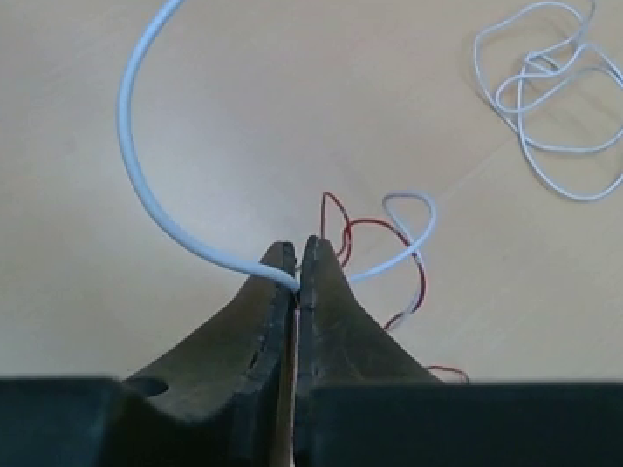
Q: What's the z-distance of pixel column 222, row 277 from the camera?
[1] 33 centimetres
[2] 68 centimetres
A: [1]
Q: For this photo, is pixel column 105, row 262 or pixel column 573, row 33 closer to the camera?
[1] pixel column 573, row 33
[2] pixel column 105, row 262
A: [2]
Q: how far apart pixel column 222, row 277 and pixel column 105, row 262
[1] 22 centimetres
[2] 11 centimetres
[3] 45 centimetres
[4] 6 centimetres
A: [4]
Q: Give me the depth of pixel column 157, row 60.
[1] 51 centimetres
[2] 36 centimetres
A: [2]
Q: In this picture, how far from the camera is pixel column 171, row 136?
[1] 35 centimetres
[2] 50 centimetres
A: [1]
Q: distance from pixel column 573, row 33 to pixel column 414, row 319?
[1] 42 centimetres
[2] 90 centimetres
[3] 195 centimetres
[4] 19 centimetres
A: [4]
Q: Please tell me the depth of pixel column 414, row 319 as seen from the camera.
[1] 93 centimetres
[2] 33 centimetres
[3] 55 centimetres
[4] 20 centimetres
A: [2]
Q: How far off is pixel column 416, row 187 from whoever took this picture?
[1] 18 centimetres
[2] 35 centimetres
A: [2]
